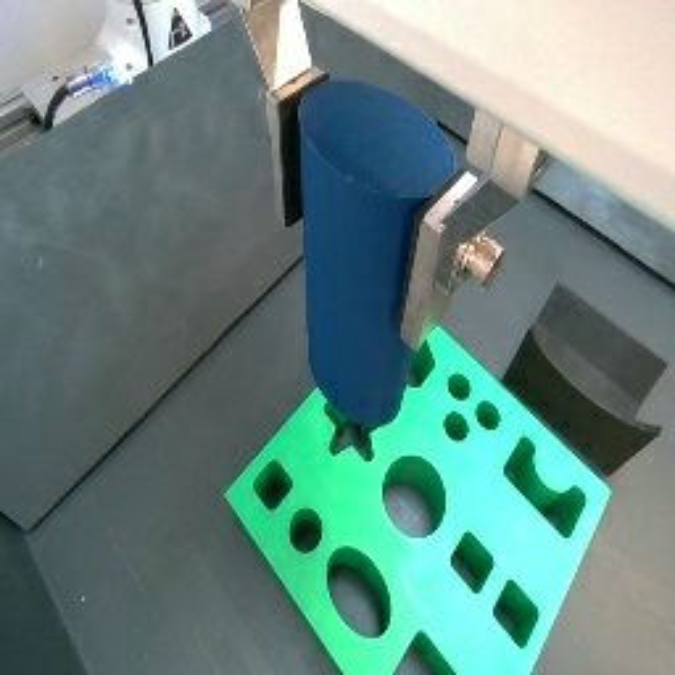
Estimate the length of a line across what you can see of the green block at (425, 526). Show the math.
Actual span ≈ 23.2 cm
Opposite edges: (319, 637), (531, 417)
Span in the image = √((531 - 319)² + (637 - 417)²) = 306 px
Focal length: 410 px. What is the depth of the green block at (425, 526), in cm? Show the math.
Depth = focal length × actual span / span in the image = 410 × 23.2 / 306 = 31.1 cm
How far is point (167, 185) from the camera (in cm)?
41.1
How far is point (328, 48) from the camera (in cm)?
48.0
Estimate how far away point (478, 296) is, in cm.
49.7
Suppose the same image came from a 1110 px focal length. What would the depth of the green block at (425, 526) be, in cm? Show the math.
Depth = focal length × actual span / span in the image = 1110 × 23.2 / 306 = 84.2 cm
